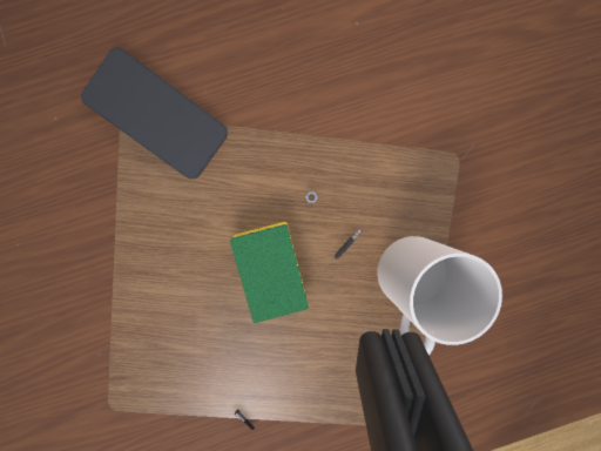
the phone at pixel x=154, y=113 range from camera (centimetres): 37.4
the phone at pixel x=154, y=113 ↔ the spot at x=438, y=110 distance (centimetres): 33.7
the sponge at pixel x=269, y=271 range from camera (centimetres): 37.8
